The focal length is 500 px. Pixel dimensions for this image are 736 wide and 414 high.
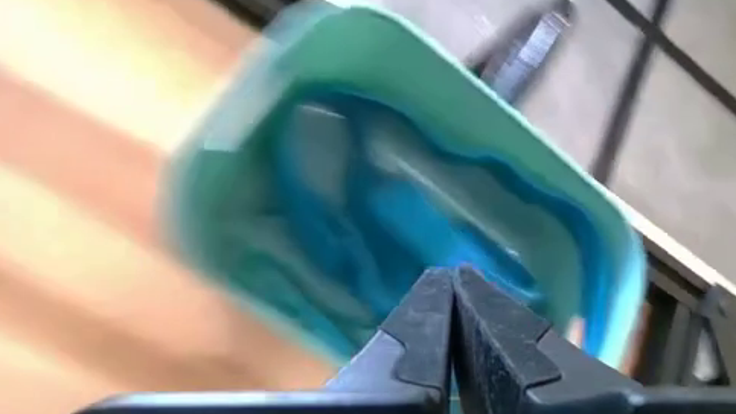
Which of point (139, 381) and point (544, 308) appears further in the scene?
point (544, 308)

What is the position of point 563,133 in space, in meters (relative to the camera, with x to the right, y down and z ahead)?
(0.557, -0.211, 1.366)

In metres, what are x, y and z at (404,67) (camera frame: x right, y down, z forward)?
(0.013, -0.050, 0.176)

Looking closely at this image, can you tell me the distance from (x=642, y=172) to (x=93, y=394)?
1583mm

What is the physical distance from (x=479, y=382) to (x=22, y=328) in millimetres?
157

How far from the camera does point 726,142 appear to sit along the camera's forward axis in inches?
63.35

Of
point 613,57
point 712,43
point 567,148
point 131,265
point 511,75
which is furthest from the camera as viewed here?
point 712,43

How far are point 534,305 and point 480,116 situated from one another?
81mm

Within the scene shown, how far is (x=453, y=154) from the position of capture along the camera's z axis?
19.5 centimetres

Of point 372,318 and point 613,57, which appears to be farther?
point 613,57

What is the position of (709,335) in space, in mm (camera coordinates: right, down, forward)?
(175, 66, 238)

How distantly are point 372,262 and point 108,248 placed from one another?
94 millimetres

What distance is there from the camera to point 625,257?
0.181 m

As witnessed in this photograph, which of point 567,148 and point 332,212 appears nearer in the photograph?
point 332,212

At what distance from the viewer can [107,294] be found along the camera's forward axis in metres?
0.176

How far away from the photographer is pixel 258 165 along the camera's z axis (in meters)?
0.189

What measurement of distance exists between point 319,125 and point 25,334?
0.122 metres

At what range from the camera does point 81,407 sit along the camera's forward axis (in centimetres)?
16.8

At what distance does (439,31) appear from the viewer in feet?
4.237

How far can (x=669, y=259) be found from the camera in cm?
24.1

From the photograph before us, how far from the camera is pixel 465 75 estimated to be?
0.169m

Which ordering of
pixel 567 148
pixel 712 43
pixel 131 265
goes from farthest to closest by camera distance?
1. pixel 712 43
2. pixel 567 148
3. pixel 131 265

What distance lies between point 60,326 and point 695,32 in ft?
6.819
